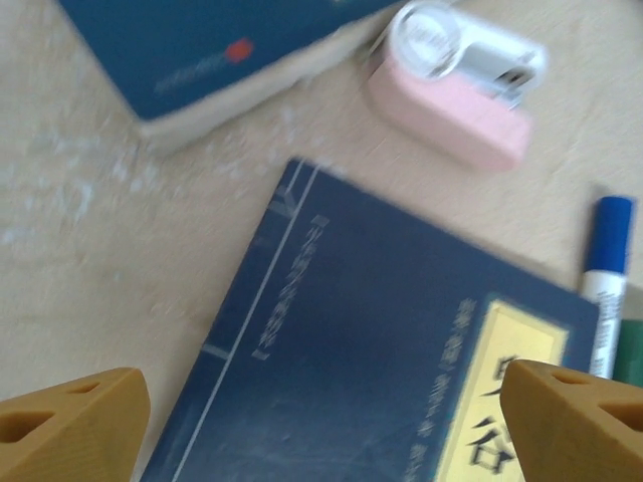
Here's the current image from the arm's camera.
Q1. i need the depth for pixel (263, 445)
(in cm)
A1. 12.1 cm from the camera.

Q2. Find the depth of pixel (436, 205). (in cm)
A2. Estimated at 15.3 cm.

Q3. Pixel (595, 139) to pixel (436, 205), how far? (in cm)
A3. My estimate is 9.0 cm.

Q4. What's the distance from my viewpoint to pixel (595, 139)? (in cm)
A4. 17.7 cm from the camera.

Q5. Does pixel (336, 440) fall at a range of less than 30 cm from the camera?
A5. Yes

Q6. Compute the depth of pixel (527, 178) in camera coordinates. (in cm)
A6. Maybe 16.5 cm.

